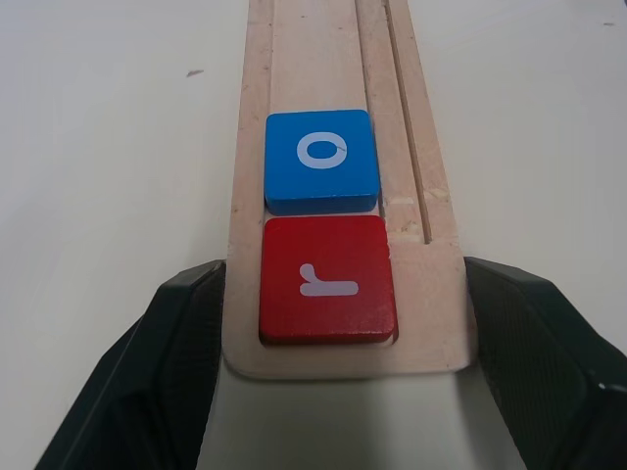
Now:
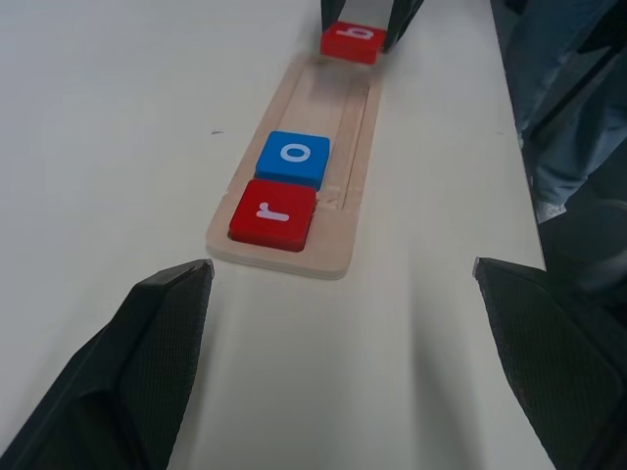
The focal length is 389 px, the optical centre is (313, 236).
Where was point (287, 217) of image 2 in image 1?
moved
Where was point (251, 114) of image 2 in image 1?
[229, 61]
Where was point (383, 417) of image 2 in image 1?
out of view
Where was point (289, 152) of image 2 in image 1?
moved
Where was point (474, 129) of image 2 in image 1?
[565, 45]
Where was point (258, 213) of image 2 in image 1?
moved
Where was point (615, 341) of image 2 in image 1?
on the gripper
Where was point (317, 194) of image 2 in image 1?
moved
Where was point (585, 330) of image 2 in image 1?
on the gripper
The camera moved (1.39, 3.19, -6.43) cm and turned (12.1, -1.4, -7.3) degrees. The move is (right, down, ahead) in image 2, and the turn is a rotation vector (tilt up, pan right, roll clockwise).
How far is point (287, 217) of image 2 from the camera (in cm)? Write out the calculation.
Match in image 1: it moved, so can't triangulate
Depth ≈ 15.4 cm
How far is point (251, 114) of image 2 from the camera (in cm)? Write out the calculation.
Match in image 1: (229, 61)
Lens distortion: small
With the camera's turn undone = (229, 61) rotated by (-12.1, 1.4, 7.3) degrees = (261, 145)
Disparity in y = 145 − 114 = 31 px
Pixels from centre = 145 − 236 = -91 px
Depth = (focal length × move down − pixels from centre × move ahead) / disparity = (389 × 3.19 − (-91) × (-6.43)) / 31 = (1240.91 − 585.13) / 31 = 655.78 / 31 = 21.2 cm
